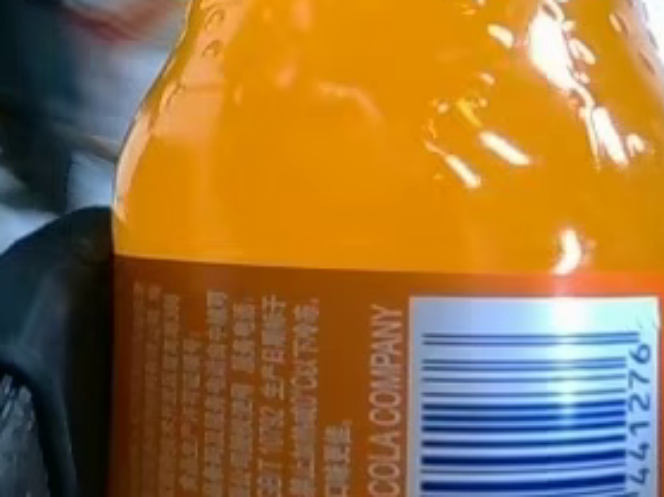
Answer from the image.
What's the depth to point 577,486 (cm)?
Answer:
7.1 centimeters.
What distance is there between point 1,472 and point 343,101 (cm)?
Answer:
3.7 centimeters.
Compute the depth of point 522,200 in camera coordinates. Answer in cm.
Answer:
7.0 centimeters.
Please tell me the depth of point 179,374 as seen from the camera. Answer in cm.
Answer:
7.7 centimeters.
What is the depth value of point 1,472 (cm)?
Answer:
6.4 centimeters.
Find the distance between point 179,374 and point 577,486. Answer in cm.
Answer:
3.2 centimeters.
